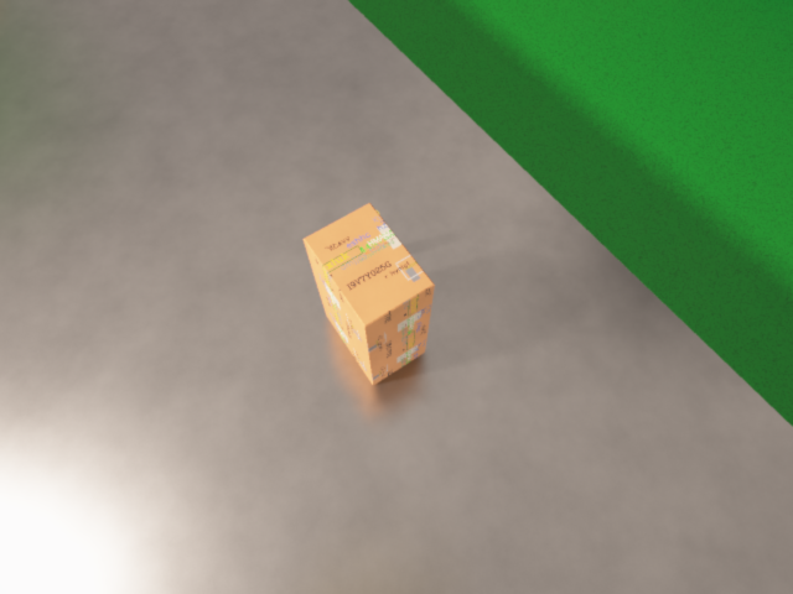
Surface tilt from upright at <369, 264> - 90°
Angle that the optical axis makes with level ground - 64°
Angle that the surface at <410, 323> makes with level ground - 90°
